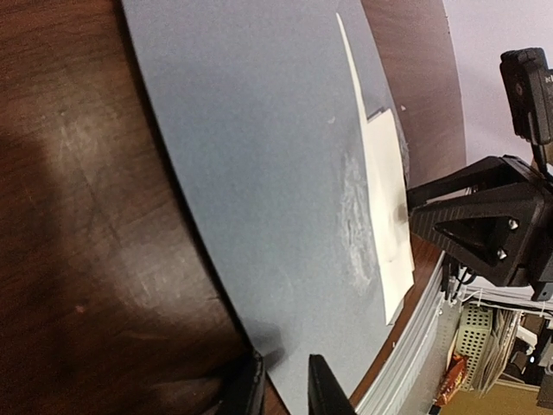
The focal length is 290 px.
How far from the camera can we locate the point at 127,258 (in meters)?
0.061

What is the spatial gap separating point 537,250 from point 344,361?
0.137 meters

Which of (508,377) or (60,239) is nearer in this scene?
(60,239)

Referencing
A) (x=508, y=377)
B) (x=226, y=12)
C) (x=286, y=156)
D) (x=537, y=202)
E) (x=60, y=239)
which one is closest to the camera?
(x=60, y=239)

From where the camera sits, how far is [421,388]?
0.356m

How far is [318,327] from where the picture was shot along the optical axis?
0.119 metres

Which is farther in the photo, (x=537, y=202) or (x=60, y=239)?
(x=537, y=202)

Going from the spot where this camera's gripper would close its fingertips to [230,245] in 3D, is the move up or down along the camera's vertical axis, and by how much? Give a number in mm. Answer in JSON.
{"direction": "up", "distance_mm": 45}

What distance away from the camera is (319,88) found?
0.106m

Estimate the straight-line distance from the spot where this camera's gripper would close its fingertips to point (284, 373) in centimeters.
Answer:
1.6

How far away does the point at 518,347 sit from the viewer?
7.776 ft

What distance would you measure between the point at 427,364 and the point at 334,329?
324 millimetres

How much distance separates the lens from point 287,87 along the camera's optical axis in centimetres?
9.3

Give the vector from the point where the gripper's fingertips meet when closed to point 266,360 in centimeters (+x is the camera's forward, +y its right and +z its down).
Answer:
(0.4, -0.7, -0.1)

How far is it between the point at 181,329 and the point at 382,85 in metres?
0.158

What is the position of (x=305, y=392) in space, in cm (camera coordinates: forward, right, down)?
(11.8, 1.0, 8.1)

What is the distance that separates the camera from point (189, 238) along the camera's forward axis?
7.4 centimetres

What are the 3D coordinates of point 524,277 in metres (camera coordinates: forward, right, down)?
(0.140, 0.153, 0.039)

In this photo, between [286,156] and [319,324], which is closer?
[286,156]

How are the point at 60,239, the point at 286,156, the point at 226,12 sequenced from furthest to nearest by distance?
the point at 286,156 → the point at 226,12 → the point at 60,239

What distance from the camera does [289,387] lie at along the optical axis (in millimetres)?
109

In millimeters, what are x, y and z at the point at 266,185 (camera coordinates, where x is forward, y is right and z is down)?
(90, -5, -10)

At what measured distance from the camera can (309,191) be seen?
106mm

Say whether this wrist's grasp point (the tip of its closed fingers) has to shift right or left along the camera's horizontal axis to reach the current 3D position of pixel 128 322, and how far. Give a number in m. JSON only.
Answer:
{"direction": "left", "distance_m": 0.039}

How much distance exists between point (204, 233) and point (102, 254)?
0.028 m

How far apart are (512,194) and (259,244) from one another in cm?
14.4
